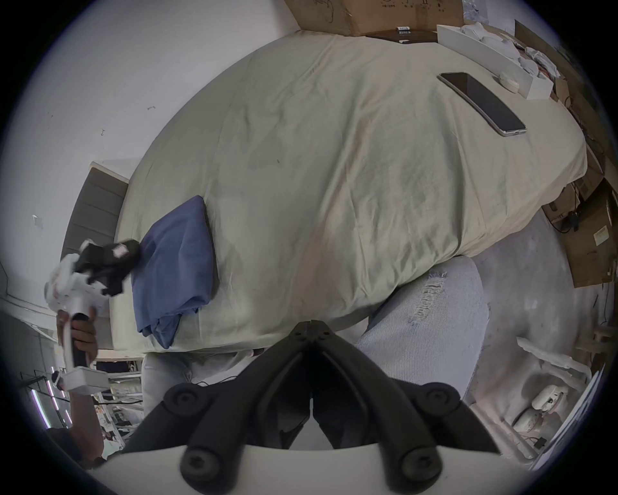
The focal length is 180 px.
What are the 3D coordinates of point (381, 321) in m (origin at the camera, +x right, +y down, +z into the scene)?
(0.066, 0.067, 0.149)

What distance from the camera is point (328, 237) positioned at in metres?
0.168

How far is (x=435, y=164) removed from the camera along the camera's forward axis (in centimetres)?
14.5

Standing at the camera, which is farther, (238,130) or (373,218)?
(238,130)

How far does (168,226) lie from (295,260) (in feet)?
0.691

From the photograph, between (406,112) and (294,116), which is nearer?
(406,112)

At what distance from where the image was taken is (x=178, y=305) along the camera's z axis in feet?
0.616

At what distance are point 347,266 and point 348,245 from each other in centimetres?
1.9

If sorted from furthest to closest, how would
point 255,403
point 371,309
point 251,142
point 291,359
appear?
point 251,142
point 371,309
point 291,359
point 255,403

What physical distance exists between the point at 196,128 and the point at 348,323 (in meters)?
0.601

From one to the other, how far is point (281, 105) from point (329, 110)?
103 millimetres

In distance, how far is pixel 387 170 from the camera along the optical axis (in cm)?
16.2

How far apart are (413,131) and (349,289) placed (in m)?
0.191

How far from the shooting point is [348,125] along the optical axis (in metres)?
0.192

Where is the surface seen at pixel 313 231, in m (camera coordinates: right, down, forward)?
(0.004, -0.016, 0.174)

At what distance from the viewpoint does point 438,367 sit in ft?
0.313

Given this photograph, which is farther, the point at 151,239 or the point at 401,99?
the point at 151,239

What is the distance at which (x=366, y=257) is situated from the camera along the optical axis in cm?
15.4

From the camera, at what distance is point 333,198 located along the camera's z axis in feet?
0.572

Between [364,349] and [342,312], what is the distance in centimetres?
4.0

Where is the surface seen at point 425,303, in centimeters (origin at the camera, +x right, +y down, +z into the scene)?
(9.8, 4.7, 12.9)

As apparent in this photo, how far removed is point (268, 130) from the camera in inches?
9.63

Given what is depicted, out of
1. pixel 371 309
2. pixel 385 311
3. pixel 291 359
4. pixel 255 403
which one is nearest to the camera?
pixel 255 403
